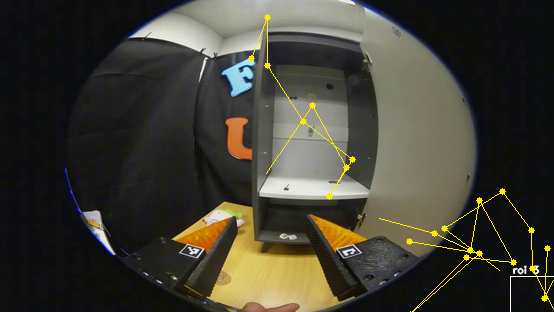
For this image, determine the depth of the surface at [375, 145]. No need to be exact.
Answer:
32 cm
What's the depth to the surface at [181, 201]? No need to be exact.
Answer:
72 cm
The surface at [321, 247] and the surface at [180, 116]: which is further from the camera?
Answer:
The surface at [180, 116]
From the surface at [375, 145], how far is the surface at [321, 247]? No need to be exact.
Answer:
36 cm
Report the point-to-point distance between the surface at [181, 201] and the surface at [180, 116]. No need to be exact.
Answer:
64 cm
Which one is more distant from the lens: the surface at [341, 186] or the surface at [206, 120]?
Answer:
The surface at [206, 120]
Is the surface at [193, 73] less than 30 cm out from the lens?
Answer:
No
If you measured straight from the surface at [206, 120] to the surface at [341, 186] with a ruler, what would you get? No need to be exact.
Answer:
87 cm
